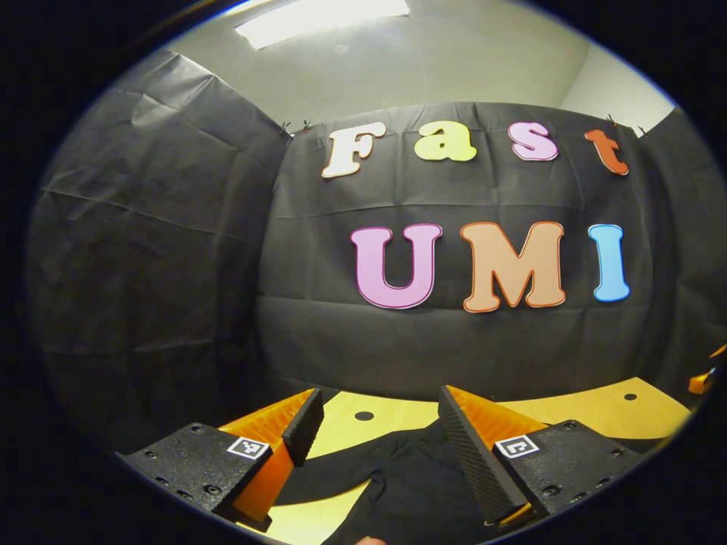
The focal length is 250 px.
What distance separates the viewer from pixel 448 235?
2.245ft

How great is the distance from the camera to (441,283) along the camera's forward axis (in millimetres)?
676

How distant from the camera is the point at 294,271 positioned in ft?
2.931

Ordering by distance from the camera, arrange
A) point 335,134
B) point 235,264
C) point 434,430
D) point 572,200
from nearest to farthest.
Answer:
point 434,430
point 572,200
point 235,264
point 335,134

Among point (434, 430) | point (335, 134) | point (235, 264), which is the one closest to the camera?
point (434, 430)

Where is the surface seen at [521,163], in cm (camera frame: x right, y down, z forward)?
(53.4, -43.6, 61.2)

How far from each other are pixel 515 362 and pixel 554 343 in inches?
5.65

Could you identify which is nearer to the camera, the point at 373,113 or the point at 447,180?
the point at 447,180

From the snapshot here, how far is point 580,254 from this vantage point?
51.0 cm

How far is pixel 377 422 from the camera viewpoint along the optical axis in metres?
0.502

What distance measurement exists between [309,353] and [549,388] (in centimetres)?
84.2

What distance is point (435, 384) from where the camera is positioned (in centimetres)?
63.8

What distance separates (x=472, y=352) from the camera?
0.612m

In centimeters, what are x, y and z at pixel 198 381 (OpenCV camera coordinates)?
(-53.4, 38.5, 54.7)

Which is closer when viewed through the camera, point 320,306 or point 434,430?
point 434,430

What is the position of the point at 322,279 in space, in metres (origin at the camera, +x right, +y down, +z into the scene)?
(-0.144, 0.029, 0.841)

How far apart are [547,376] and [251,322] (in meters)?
1.083

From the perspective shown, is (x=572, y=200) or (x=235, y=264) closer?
(x=572, y=200)

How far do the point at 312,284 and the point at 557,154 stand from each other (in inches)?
42.51

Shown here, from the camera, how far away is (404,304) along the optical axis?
28.08 inches

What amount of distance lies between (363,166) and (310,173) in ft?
0.863

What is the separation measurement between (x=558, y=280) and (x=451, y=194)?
45.7cm

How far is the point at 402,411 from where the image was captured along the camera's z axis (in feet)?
1.842
